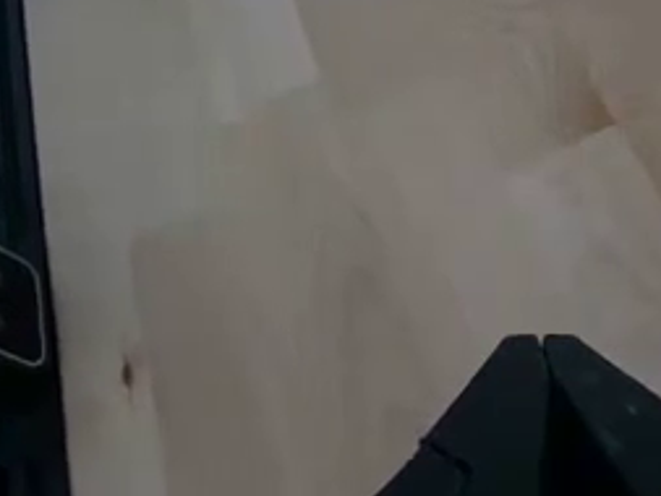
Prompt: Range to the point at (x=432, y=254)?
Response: That's 0.271 meters.

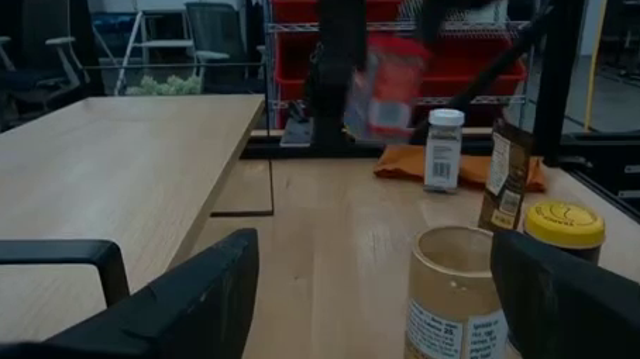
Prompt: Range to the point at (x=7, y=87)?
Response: That's 3.369 meters.

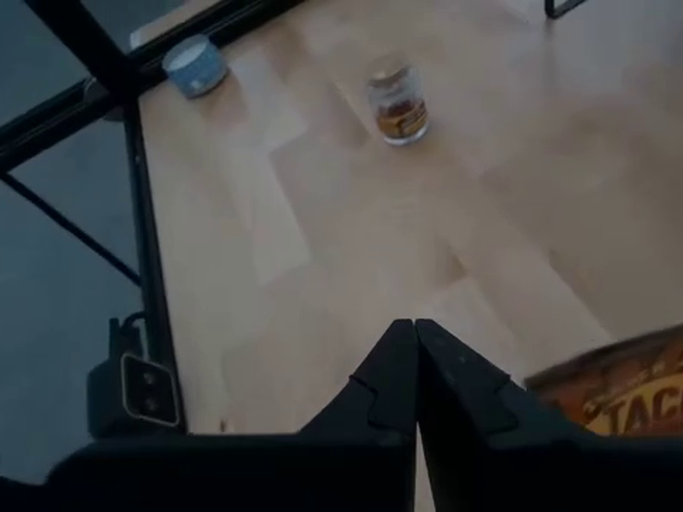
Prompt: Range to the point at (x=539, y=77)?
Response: That's 0.356 meters.

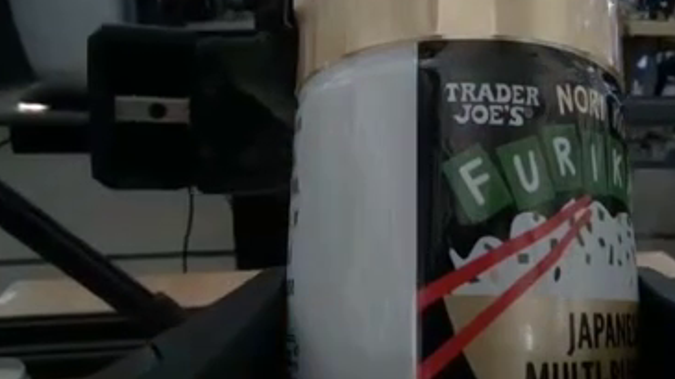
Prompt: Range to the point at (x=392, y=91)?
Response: That's 0.081 meters.

